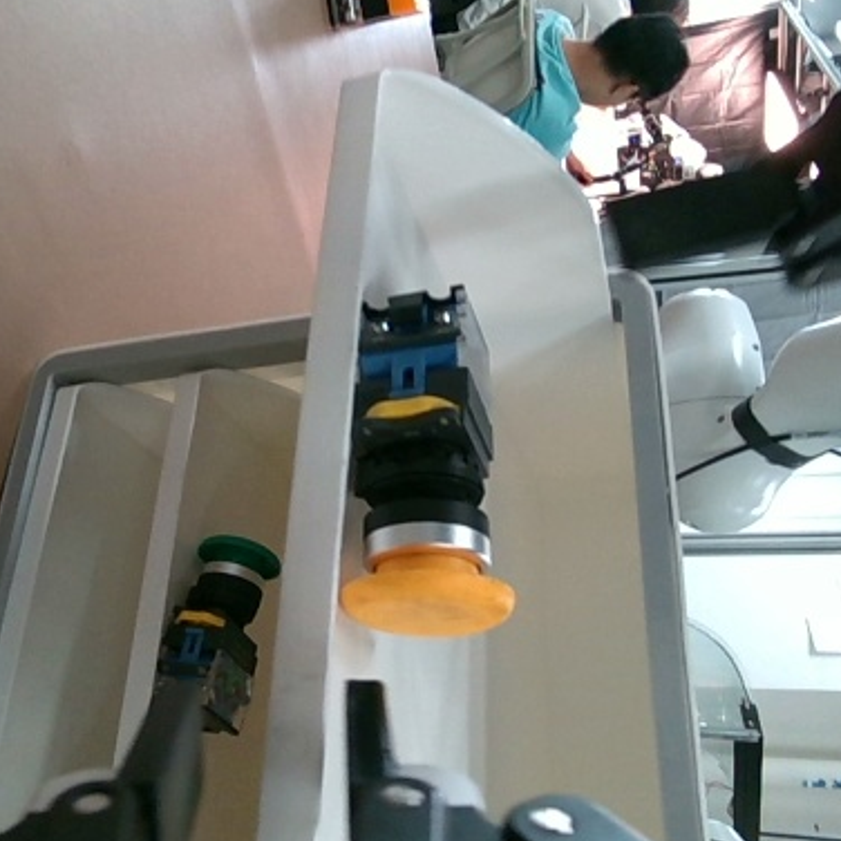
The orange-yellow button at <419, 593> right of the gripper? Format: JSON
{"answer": true}
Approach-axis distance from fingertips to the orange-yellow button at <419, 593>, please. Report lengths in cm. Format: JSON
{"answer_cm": 1.9}
